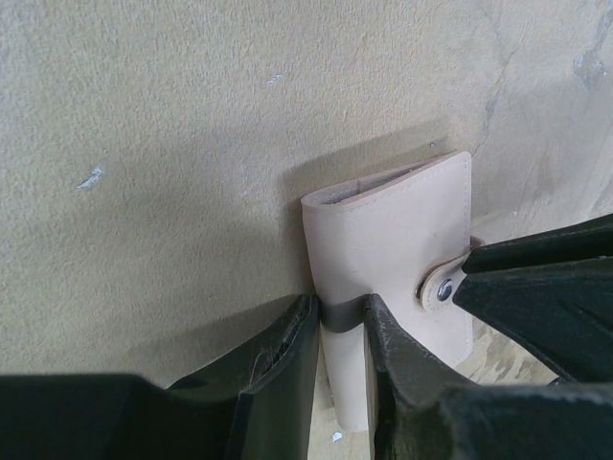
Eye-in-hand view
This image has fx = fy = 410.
- If I'm looking through this camera, how far away is the wallet at pixel 385,220, in m?
- approx. 0.139 m
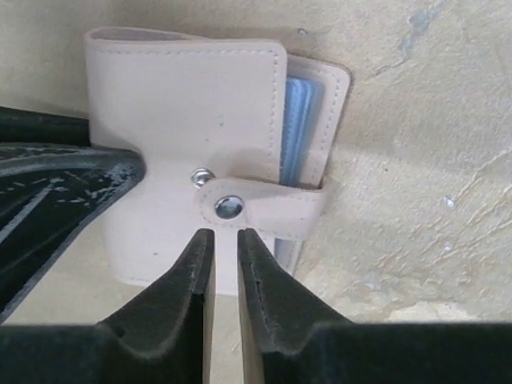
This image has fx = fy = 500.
- If I'm looking through this camera, how far away is the card holder at pixel 186,91, in m?
- approx. 0.158 m
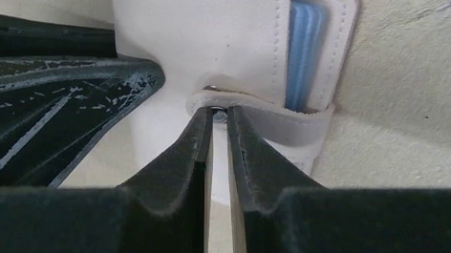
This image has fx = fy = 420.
- If I'm looking through this camera, how far away is the pale blue credit card at pixel 307,12, in m?
- approx. 0.135 m
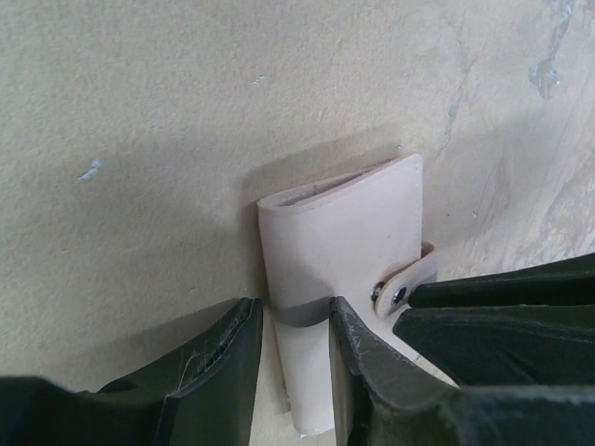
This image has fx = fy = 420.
- If I'm looking through this camera, how far away is the wallet at pixel 344,249, in m?
- approx. 0.150 m
